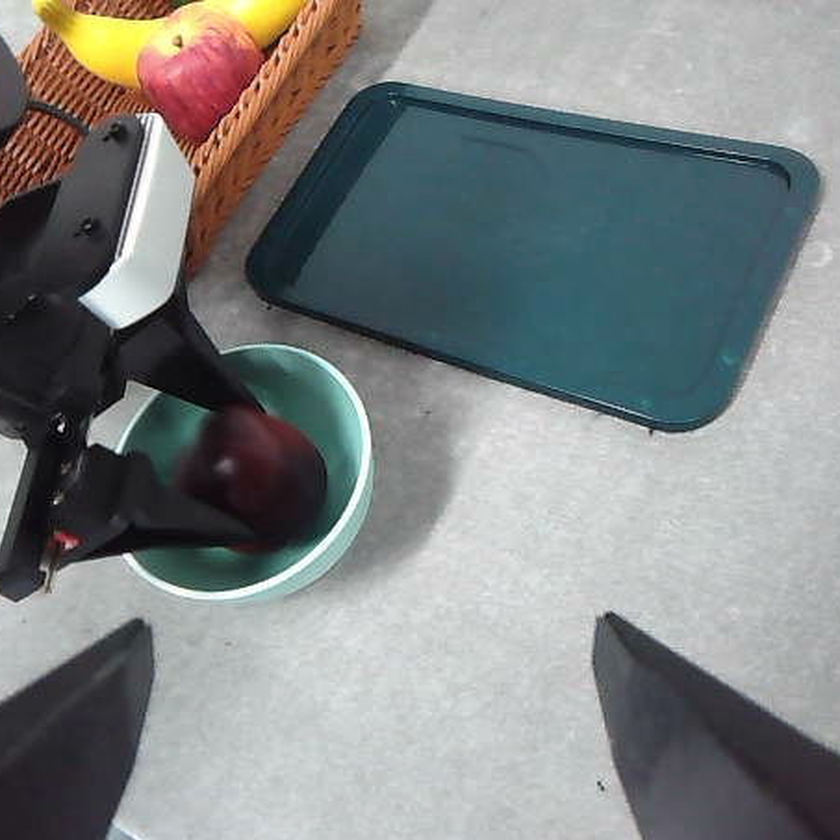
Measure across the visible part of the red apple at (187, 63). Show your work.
Actual size ~ 5.6 cm
Endpoints: (152, 38), (236, 99)
Size in pixels = sqrt((236 - 152)**2 + (99 - 38)**2) = 104 px
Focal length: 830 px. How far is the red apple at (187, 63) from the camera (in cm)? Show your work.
Distance from the camera = focal length * actual size / size in pixels = 830 * 5.6 / 104 = 44.7 cm
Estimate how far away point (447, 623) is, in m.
0.358
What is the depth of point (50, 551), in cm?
26.8
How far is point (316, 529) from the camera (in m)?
0.360
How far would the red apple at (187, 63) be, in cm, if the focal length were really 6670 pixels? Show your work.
Distance from the camera = focal length * actual size / size in pixels = 6670 * 5.6 / 104 = 359.2 cm
